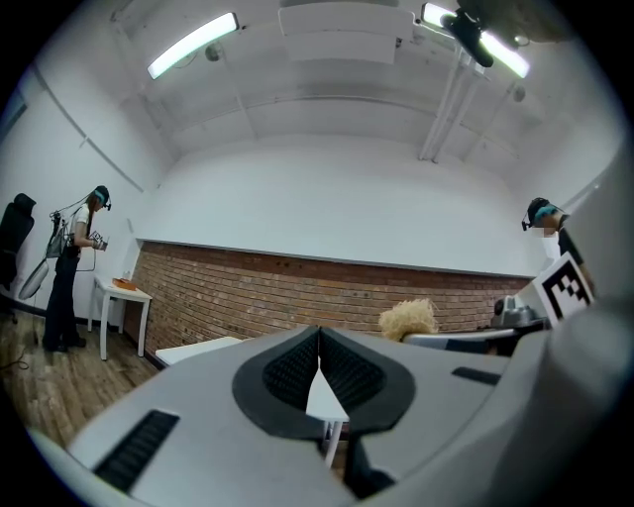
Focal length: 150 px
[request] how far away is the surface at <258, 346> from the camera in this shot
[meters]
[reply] 0.076 m.
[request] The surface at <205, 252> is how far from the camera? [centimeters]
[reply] 133.4 cm.
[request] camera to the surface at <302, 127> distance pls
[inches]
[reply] 64.8 in.
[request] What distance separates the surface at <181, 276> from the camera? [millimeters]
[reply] 1255 mm.
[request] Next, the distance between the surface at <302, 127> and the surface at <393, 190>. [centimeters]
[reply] 147.1 cm.
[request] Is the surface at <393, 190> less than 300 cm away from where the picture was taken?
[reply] Yes.
